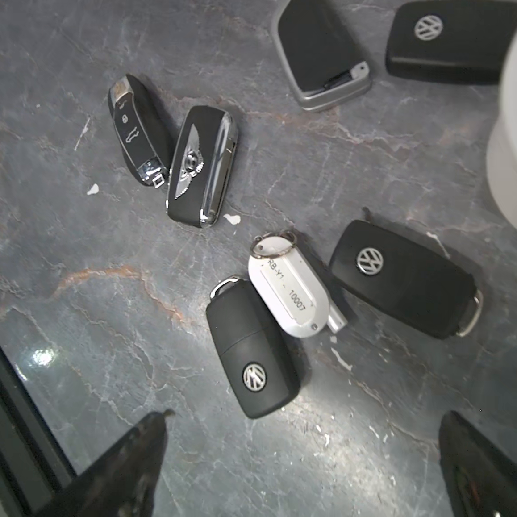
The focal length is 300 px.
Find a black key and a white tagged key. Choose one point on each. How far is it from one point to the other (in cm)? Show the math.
Black key: pixel (252, 348), depth ~ 15.3 cm
White tagged key: pixel (290, 292), depth ~ 15.5 cm
Offset across the image ~ 3.3 cm
Depth offset = 15.5 - 15.3 = 0.2 cm
Straight-line distance = sqrt(offset across the image**2 + depth offset**2) = sqrt(3.3**2 + 0.2**2) = 3.3 cm
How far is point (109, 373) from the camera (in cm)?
19.8
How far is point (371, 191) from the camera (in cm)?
16.1
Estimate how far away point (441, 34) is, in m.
0.143
